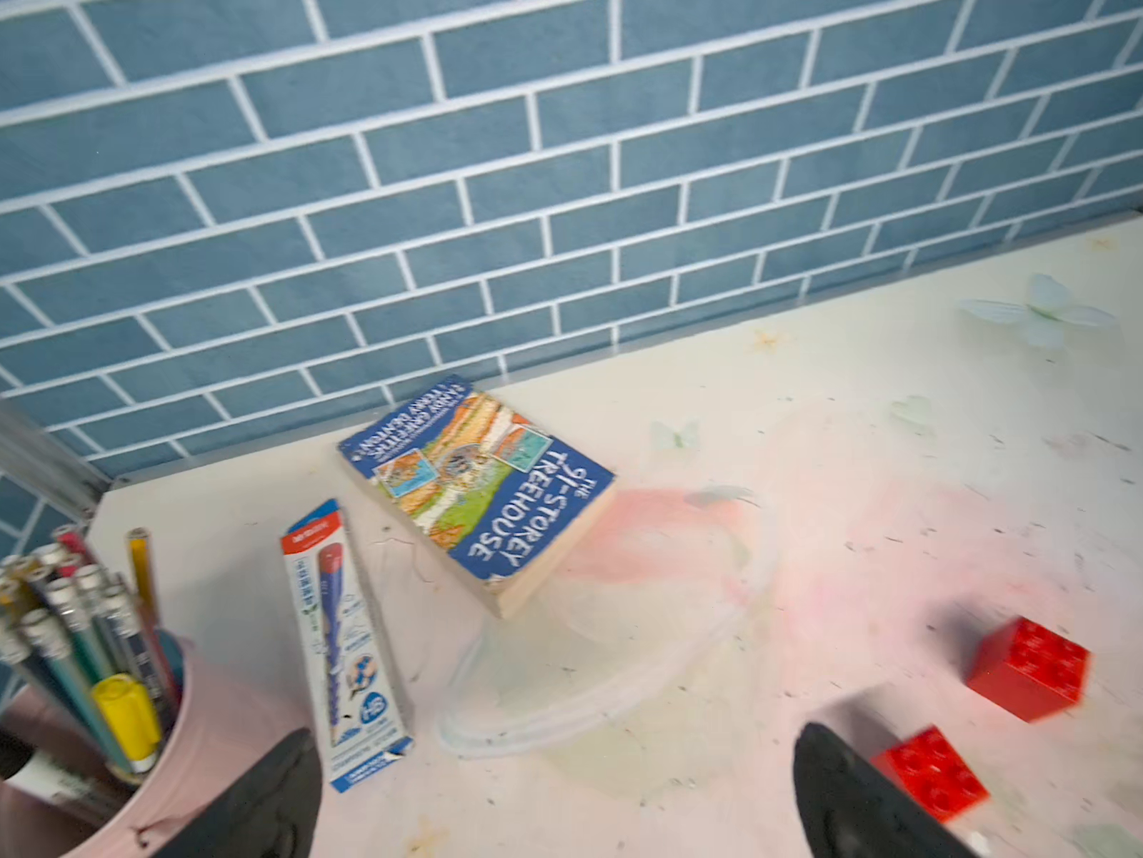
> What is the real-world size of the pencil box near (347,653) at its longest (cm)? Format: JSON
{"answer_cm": 20}
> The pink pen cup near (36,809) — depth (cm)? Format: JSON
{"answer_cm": 22}
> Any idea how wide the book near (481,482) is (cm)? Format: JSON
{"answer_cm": 12}
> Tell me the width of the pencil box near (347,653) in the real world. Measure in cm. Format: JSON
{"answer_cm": 6}
